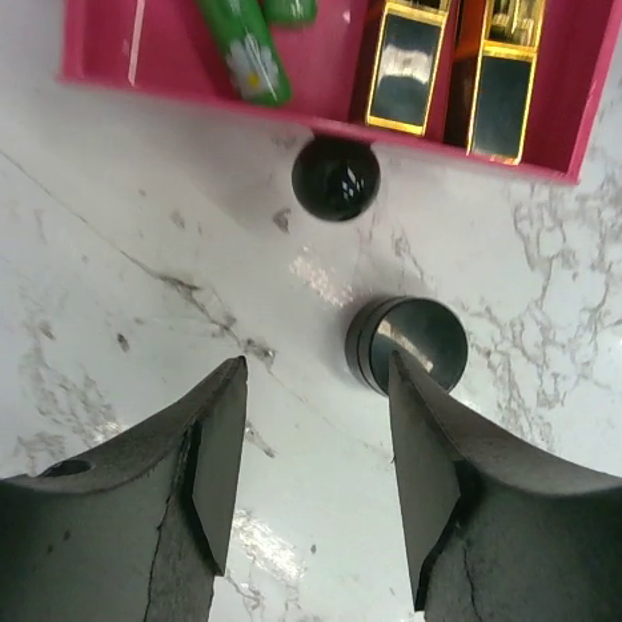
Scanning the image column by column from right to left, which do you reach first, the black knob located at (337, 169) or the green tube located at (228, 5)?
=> The black knob.
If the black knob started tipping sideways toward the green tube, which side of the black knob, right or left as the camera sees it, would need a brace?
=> Left.
